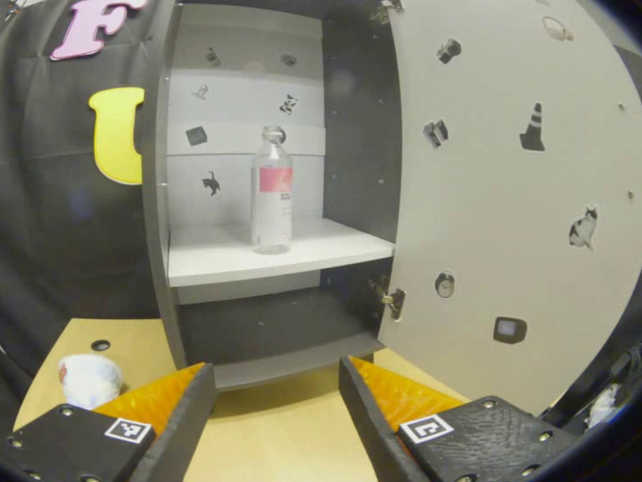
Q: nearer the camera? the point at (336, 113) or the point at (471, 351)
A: Closer: the point at (471, 351)
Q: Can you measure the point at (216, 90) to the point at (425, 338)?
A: I'd say 675 millimetres.
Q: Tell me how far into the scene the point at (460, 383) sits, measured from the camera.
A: Maybe 338 millimetres.
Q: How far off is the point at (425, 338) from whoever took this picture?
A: Roughly 411 millimetres from the viewpoint.
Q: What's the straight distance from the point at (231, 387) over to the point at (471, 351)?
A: Roughly 356 millimetres in a straight line.
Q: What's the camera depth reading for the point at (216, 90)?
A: 500 millimetres or so.
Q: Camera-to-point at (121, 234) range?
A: About 629 millimetres.
